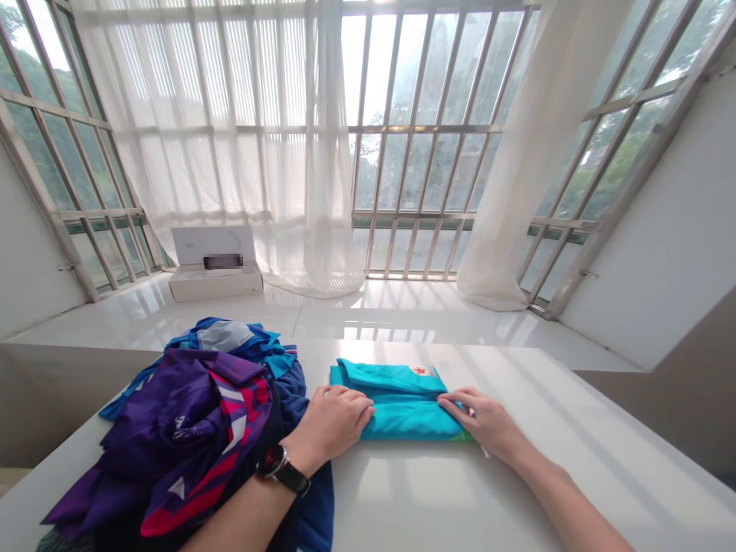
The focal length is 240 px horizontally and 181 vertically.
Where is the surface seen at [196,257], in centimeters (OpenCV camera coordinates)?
(-78.3, -10.9, 96.5)

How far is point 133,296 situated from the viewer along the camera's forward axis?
1015 mm

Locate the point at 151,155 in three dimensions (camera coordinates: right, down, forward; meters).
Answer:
(-0.890, -0.661, 0.829)

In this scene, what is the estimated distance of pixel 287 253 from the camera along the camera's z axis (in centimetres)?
107.0

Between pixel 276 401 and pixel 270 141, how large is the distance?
3.672 ft

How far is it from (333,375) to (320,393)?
0.262 ft

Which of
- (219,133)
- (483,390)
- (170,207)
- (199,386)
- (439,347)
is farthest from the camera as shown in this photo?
(170,207)

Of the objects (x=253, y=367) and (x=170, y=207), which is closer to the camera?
(x=253, y=367)

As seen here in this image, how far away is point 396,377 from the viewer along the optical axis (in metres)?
0.474

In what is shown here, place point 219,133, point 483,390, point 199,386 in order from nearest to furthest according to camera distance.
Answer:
point 199,386 < point 483,390 < point 219,133

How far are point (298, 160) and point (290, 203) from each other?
0.217 meters

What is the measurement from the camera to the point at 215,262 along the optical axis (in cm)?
109.9

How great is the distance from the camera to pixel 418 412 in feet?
1.353

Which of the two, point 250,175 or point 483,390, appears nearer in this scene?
point 483,390

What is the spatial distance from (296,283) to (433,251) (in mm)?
718

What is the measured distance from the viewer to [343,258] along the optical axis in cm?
109.8

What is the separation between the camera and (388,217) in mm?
1120

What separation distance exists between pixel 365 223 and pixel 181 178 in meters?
0.859

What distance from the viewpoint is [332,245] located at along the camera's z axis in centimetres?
108.3

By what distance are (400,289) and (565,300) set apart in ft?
1.993

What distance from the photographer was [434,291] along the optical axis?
129.8cm

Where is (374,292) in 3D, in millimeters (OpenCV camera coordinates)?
(30, 119, 1307)

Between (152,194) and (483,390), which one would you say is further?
(152,194)
